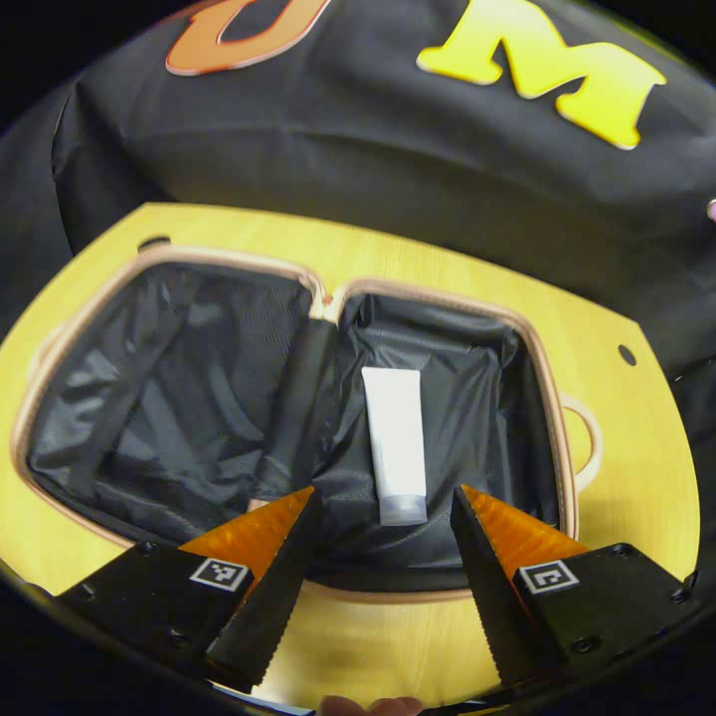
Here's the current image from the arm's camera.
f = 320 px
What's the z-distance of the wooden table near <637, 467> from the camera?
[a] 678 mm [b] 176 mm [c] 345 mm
c

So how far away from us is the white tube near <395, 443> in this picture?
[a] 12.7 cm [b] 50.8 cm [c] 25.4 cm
c

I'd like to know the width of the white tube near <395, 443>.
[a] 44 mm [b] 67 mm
a

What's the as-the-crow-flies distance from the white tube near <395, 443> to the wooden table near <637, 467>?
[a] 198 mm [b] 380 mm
b

